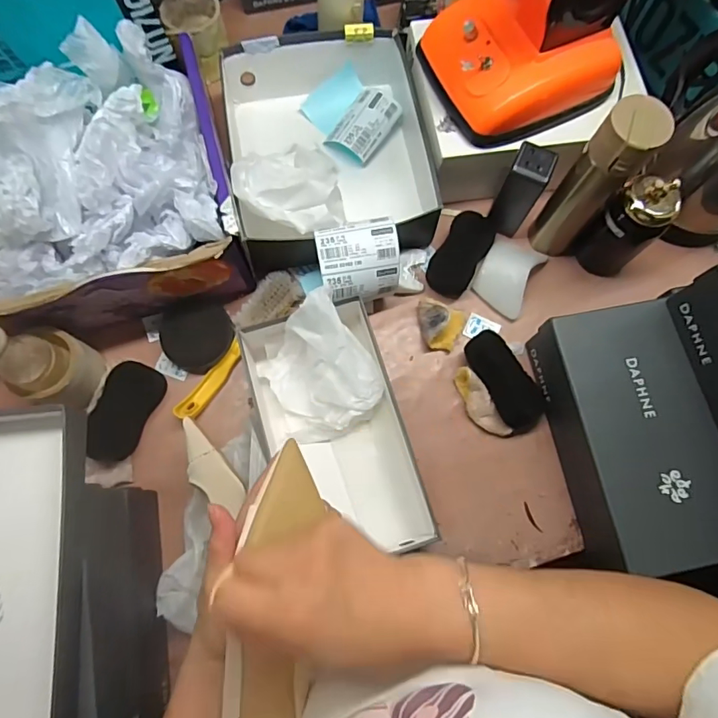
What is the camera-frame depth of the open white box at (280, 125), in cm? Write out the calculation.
Edge pixels: (268, 44), (310, 264)
True size across the view ≈ 32.1 cm
Size in the image = √((310 - 268)² + (264 - 44)²) = 224 px
Focal length ≈ 490 px
Distance = focal length × true size / size in the image = 490 × 32.1 / 224 = 70.2 cm
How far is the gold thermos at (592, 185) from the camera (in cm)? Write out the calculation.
Edge pixels: (661, 101), (530, 243)
True size across the view ≈ 23.3 cm
Size in the image = √((661 - 530)² + (243 - 101)²) = 193 px
Distance = focal length × true size / size in the image = 490 × 23.3 / 193 = 59.2 cm
